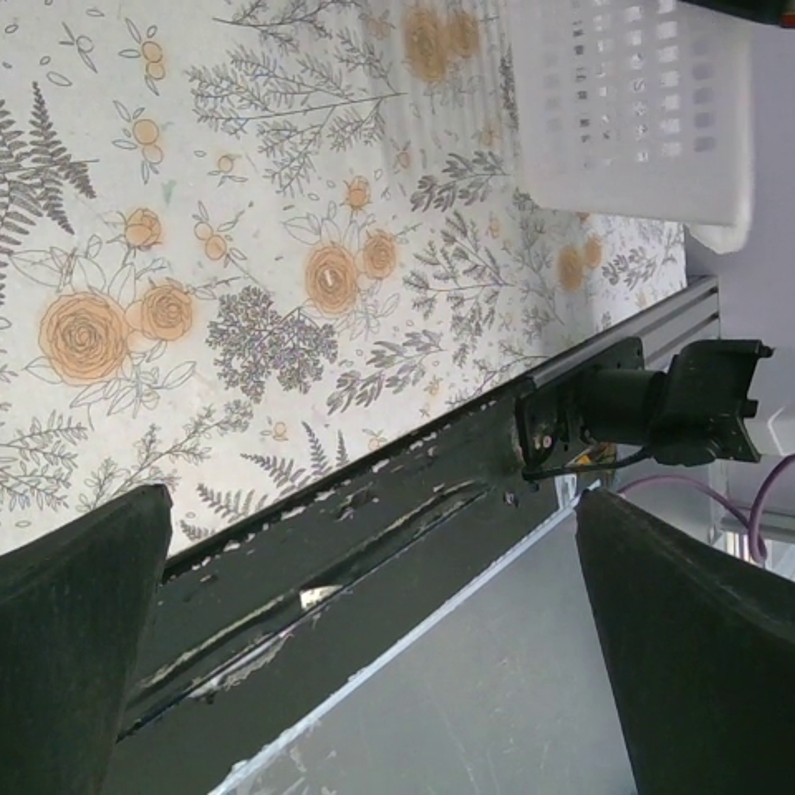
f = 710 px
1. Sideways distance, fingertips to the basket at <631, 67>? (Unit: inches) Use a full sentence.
The sideways correction needed to align the end effector with the basket at <631, 67> is 4.7 inches to the right.
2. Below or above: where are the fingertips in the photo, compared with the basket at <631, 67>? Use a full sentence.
The fingertips appear below the basket at <631, 67> in the photo.
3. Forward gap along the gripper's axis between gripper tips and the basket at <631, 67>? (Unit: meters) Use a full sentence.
In the pointing direction, the distance still to close between the jaws and the basket at <631, 67> is 0.257 meters.
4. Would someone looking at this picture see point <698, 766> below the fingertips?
Yes.
